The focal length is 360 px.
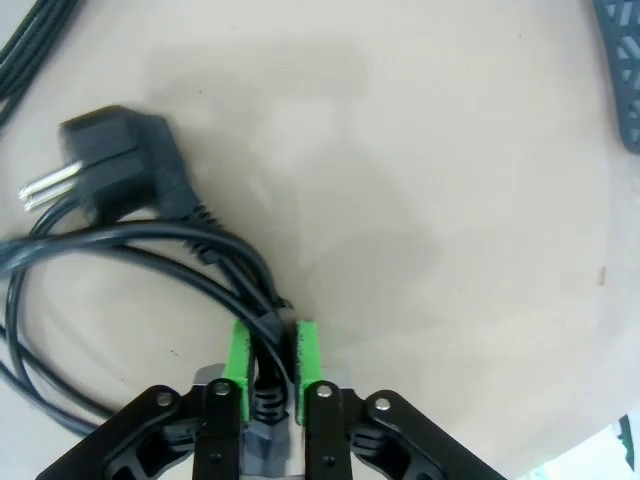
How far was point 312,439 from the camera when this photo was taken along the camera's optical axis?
0.262ft

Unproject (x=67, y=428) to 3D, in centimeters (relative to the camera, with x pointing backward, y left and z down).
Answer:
(-16.1, 15.3, 10.8)

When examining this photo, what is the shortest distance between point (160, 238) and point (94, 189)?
3.0cm

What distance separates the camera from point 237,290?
0.134 metres

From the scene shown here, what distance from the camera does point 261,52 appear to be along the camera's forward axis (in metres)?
0.112

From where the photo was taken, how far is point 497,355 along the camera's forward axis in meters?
0.173

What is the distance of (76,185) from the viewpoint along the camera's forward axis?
0.300 feet

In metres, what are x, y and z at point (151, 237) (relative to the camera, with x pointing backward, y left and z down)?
(-0.112, 0.056, -0.004)

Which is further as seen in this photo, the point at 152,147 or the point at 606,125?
the point at 606,125

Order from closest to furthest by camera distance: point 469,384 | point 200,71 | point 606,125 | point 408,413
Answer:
point 408,413
point 200,71
point 606,125
point 469,384

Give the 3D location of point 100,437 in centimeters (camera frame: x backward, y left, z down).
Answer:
(-7.0, 5.5, 4.7)

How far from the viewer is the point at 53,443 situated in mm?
171

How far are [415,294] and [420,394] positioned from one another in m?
0.062

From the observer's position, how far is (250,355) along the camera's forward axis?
12.4 centimetres

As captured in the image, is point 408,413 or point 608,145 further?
point 608,145

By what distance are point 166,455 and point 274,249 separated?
0.083m

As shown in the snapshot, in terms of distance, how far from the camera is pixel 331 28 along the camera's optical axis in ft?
0.365

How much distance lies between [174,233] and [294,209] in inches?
1.75

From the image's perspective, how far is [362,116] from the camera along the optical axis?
124 millimetres

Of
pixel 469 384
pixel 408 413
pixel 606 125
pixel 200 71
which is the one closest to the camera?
pixel 408 413

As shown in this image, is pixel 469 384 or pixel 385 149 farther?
pixel 469 384

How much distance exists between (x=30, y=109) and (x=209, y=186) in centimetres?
8.7

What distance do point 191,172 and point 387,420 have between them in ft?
0.342
